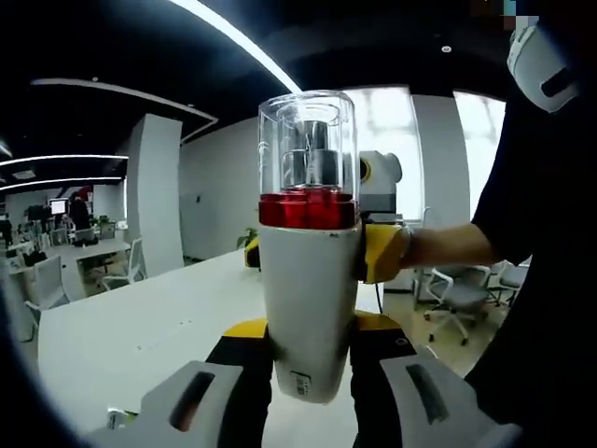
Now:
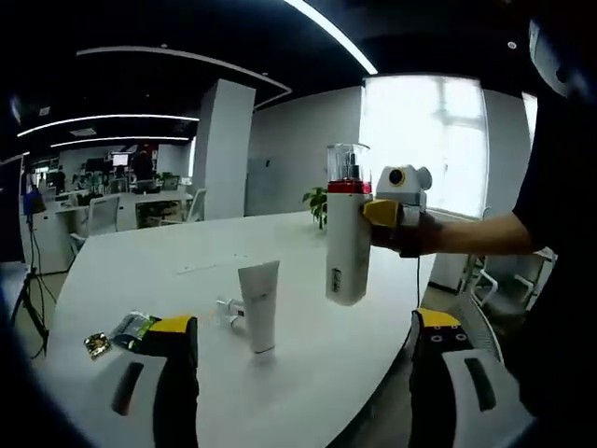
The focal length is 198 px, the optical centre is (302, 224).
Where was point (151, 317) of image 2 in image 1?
[127, 412]
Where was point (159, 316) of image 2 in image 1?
[134, 410]
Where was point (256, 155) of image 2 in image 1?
[186, 191]
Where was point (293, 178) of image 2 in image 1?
[226, 212]
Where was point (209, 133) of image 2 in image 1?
[138, 171]
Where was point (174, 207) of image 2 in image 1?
[115, 256]
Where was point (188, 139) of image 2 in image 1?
[121, 178]
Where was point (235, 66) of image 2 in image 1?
[161, 99]
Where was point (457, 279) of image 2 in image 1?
[409, 280]
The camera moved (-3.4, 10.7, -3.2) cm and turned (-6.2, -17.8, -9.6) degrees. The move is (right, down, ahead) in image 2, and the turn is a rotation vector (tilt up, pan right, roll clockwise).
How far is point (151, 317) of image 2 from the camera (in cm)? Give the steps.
Match in image 1: (127, 412)
Lens distortion: too large to triangulate
Estimated depth ≈ 29.8 cm
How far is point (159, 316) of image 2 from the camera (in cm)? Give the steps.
Match in image 1: (134, 410)
Lens distortion: too large to triangulate
Estimated depth ≈ 31.6 cm
